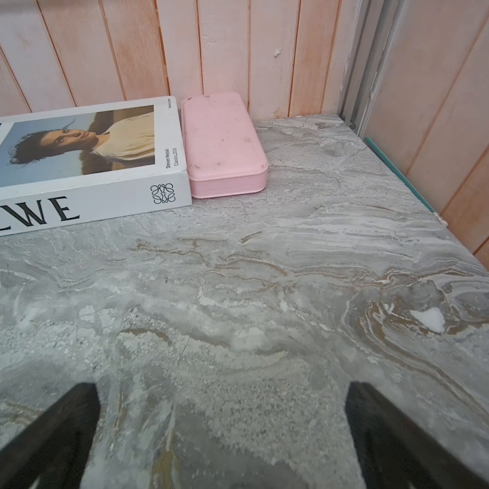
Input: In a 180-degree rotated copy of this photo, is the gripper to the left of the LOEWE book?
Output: yes
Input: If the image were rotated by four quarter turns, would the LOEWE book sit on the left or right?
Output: left
